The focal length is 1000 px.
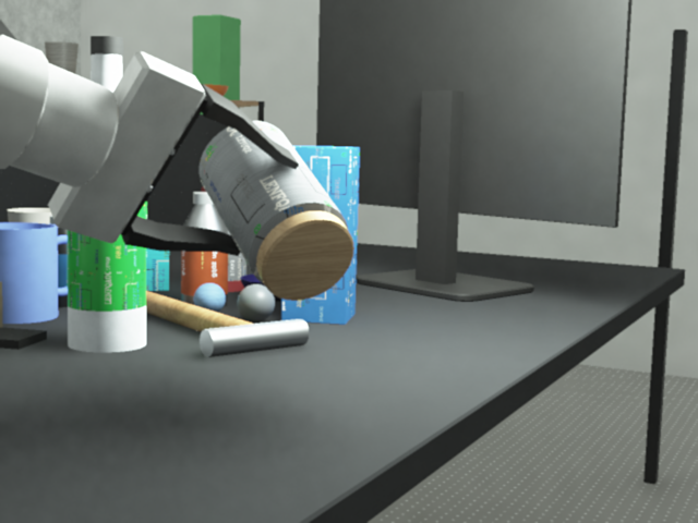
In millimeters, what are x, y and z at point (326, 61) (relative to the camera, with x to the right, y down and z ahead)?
(-35, -318, 1581)

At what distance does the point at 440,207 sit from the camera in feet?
4.589

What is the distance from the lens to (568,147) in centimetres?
127.3

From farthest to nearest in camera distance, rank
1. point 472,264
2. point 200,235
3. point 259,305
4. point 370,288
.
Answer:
point 472,264
point 370,288
point 259,305
point 200,235

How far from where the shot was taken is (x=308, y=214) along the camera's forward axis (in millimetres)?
733

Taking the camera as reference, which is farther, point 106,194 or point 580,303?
point 580,303

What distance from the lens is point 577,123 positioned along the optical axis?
4.139ft

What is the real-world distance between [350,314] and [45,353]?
1.202 ft

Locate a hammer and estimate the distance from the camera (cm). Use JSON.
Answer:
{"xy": [235, 330], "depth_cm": 95.8}

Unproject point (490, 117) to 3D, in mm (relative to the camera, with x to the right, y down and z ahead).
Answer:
(193, -197, 1359)

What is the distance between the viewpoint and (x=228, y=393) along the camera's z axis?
81.8cm

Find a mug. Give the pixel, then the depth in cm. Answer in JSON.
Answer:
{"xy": [29, 271], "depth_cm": 108.8}

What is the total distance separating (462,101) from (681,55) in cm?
156.4

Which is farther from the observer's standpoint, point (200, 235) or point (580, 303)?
point (580, 303)

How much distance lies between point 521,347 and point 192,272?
0.416m

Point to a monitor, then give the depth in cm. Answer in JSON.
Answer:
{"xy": [476, 118], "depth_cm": 137.6}

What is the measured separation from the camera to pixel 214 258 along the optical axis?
1210 mm

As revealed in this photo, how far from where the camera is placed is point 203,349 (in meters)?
0.955

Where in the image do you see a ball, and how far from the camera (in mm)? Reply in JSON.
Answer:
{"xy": [255, 303], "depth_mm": 1114}

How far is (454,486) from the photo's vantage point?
280.7 cm

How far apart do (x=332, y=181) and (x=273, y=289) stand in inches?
15.16
